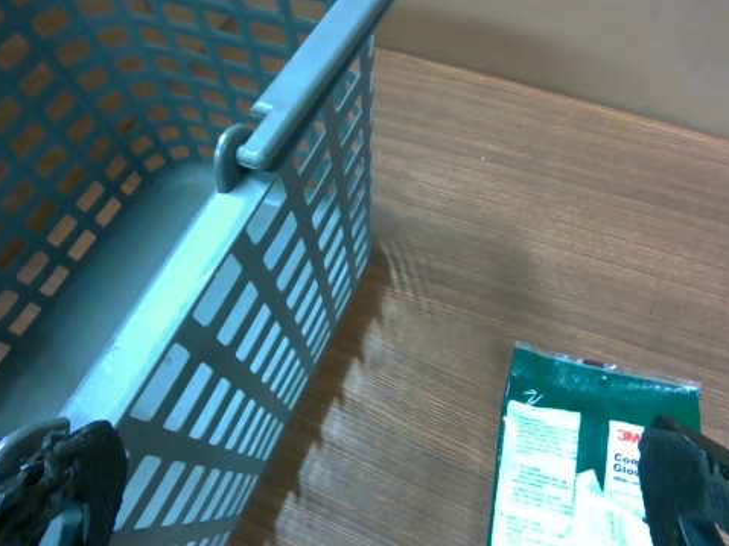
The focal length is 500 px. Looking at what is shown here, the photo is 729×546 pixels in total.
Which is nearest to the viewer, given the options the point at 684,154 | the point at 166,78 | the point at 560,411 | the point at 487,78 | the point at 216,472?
the point at 216,472

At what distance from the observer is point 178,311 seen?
14.1 cm

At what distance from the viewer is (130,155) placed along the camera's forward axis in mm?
447

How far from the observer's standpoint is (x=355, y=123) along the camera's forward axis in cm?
25.3

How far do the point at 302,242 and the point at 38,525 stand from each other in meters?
0.181

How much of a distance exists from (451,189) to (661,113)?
0.744 ft

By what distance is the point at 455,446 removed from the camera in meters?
0.366

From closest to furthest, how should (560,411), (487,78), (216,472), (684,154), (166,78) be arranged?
(216,472)
(560,411)
(166,78)
(684,154)
(487,78)

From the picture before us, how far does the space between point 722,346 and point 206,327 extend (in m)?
0.389

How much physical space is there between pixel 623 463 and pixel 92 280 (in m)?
0.451

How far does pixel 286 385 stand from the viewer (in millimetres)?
319

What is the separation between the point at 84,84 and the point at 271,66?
15.3 cm

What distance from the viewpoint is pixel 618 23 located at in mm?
427

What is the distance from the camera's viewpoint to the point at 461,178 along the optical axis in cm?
47.9

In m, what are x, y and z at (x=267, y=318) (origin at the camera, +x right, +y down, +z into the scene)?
(-0.046, 0.021, 0.234)

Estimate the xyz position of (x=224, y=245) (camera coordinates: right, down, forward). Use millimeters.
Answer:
(-42, -8, 151)

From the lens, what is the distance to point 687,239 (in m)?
0.417

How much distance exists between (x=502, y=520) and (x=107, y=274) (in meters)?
0.379

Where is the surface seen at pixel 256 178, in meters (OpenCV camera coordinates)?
(-0.034, -0.030, 0.159)

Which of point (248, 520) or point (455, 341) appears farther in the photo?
point (455, 341)

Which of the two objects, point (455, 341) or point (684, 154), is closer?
point (455, 341)

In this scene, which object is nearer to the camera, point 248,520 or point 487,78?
point 248,520

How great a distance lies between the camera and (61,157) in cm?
38.7
